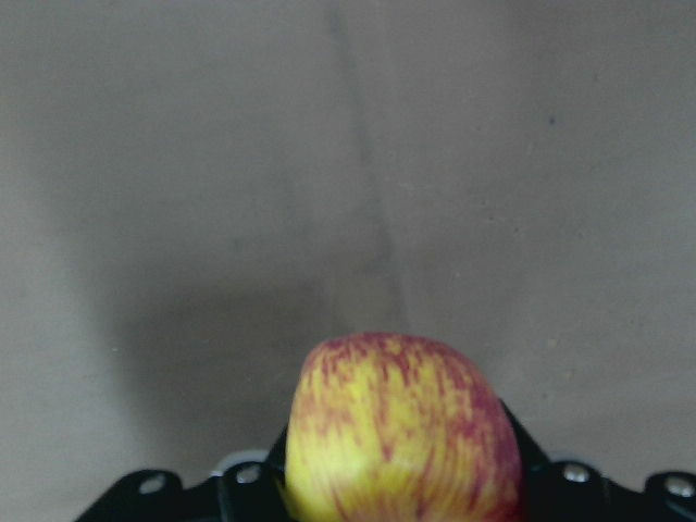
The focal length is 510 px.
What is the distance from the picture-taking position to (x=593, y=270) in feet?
0.583

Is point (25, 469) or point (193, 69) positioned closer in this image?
point (193, 69)

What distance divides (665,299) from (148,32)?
0.643ft

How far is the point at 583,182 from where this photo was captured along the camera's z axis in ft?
0.559

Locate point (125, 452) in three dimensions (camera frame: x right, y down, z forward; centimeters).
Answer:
(-9.0, 7.4, 19.6)

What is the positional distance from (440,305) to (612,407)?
0.078 meters

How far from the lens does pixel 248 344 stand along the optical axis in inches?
7.27

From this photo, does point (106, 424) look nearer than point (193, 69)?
No

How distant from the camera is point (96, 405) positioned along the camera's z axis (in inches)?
7.52

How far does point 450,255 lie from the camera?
0.176m

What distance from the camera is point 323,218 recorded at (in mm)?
173

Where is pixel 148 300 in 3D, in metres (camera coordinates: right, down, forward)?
(-0.075, 0.014, 0.181)

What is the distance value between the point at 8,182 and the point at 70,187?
0.021 m

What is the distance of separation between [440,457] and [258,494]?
0.126 feet

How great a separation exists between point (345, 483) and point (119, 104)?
0.136 m

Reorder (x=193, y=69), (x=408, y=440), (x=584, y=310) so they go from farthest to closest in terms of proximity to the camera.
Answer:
(x=584, y=310) > (x=193, y=69) > (x=408, y=440)

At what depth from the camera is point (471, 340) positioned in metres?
0.184

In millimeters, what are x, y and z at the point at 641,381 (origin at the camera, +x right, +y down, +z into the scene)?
(105, 45, 188)

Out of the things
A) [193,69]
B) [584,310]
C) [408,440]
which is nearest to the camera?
[408,440]

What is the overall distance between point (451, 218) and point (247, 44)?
0.284ft

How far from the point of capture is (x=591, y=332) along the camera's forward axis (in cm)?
18.3

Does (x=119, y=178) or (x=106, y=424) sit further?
(x=106, y=424)

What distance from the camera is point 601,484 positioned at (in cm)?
10.2
